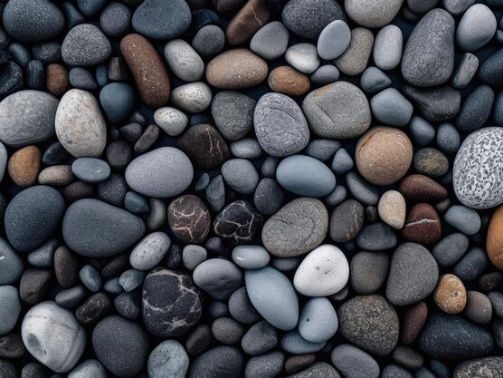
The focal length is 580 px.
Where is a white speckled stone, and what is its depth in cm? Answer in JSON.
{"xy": [490, 168], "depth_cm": 39.3}
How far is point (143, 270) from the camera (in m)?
0.405
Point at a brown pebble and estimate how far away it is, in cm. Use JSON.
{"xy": [147, 70], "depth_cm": 39.6}
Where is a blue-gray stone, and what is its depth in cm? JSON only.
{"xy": [99, 228], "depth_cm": 39.8}
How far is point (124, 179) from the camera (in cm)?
40.8
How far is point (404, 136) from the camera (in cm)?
40.7
